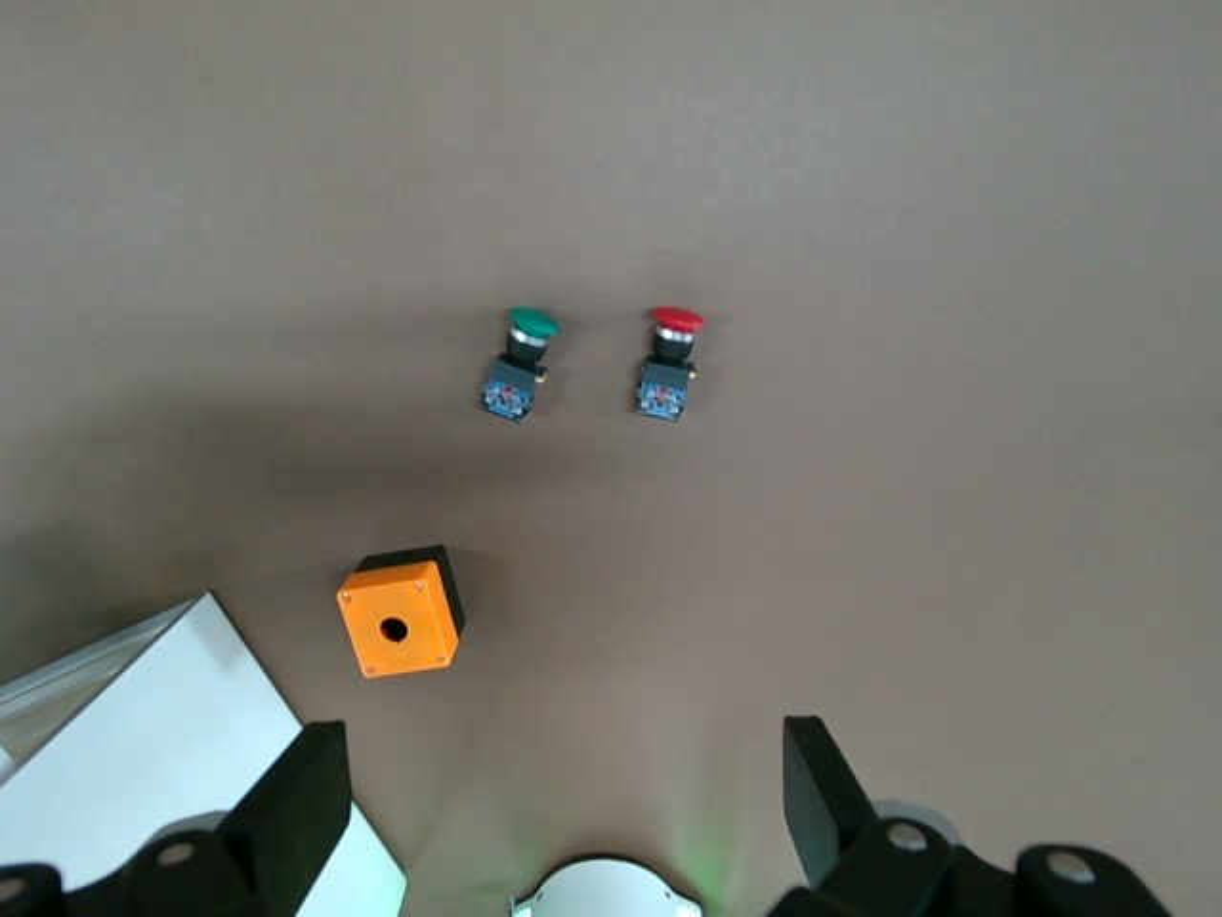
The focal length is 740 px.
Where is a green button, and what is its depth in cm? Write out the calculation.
Position in the image: (531, 323)
Endpoints: (513, 312), (557, 334)
Apparent size = √((557 - 513)² + (334 - 312)²) = 49 px
Real size ≈ 3.6 cm
Depth = focal length · real size / apparent size = 740 · 3.6 / 49 = 54.4 cm
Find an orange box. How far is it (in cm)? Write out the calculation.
Position in the image: (401, 606)
Endpoints: (386, 554), (417, 670)
Apparent size = √((417 - 386)² + (670 - 554)²) = 120 px
Real size ≈ 9.8 cm
Depth = focal length · real size / apparent size = 740 · 9.8 / 120 = 60.4 cm
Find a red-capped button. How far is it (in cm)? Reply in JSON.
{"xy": [676, 319], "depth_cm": 53.2}
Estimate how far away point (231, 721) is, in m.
0.592
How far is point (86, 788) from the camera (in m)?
0.453
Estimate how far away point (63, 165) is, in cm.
52.9
